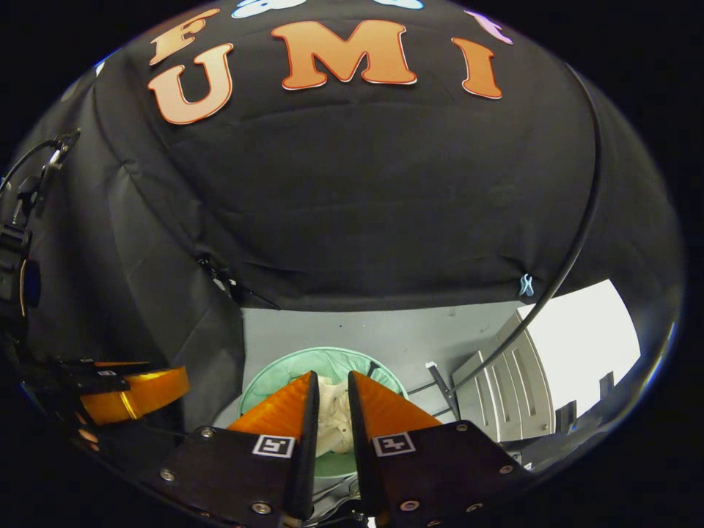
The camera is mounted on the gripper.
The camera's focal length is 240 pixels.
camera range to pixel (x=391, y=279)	103 centimeters.
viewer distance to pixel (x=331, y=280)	101 centimeters.
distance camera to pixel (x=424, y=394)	82 centimeters.
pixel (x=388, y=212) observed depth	77 centimeters.
